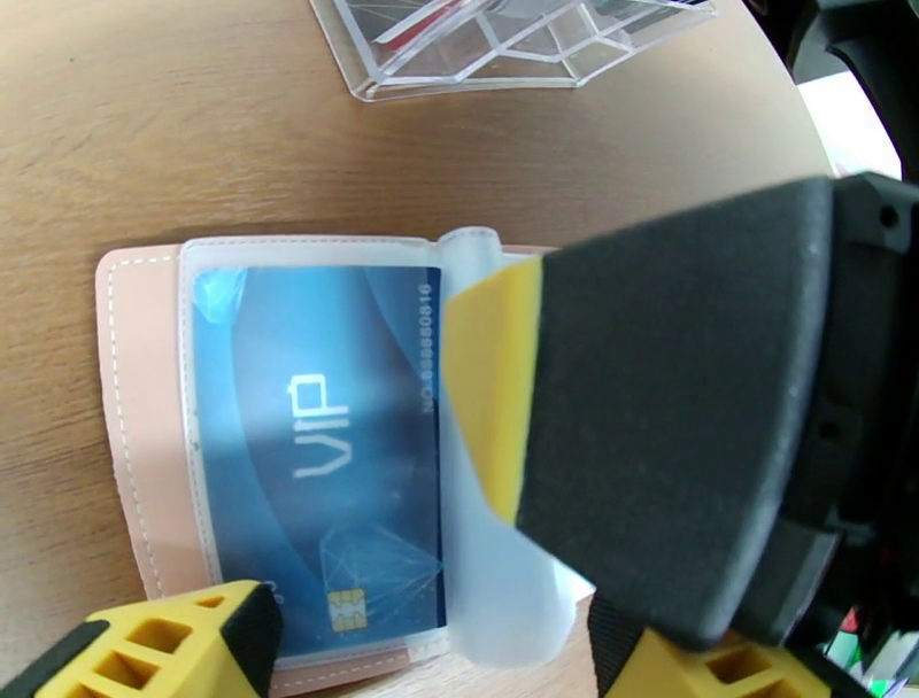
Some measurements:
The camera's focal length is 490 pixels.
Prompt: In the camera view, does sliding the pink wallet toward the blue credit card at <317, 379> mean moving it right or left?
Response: right

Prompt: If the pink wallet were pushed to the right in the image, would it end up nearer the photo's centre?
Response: yes

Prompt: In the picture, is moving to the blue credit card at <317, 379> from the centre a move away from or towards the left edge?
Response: towards

